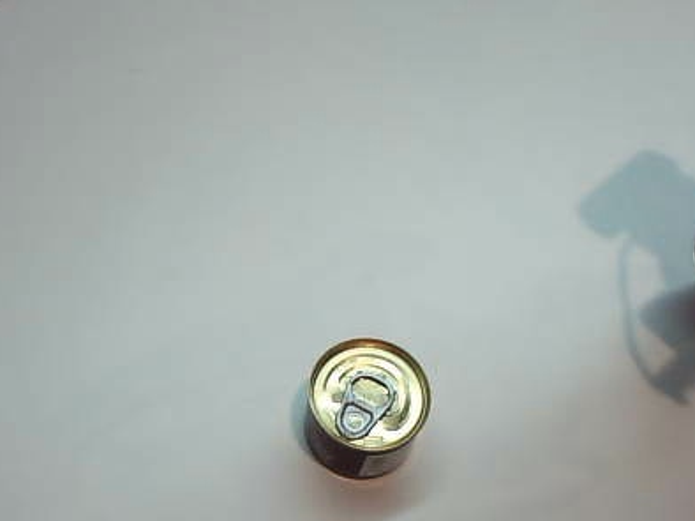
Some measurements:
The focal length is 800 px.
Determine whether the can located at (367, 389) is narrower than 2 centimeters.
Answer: No
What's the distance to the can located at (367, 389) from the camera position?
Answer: 33.5 centimeters
